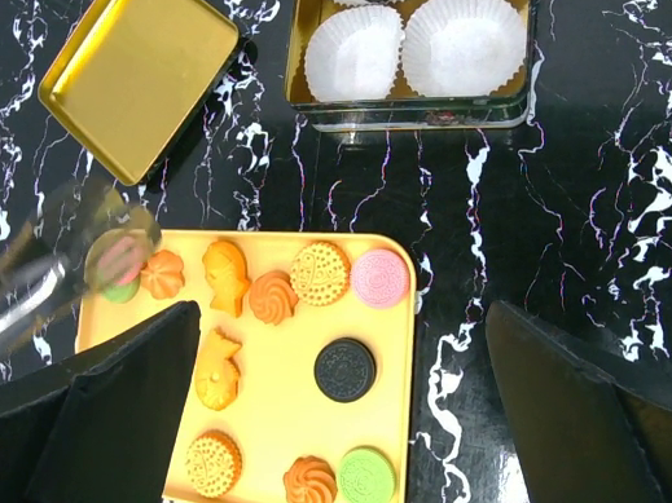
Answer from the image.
Operator: Where the black round cookie near column 346, row 365 currently is, that's where the orange cookie near column 214, row 455 should go; what's the move in the camera's left/right, up/down and forward/back directions? Roughly is fine.
Robot: 104 millimeters to the right, 79 millimeters up, 29 millimeters back
Operator: which direction should the gripper slide sideways so it gets farther from the tray near column 280, row 419?
Robot: right
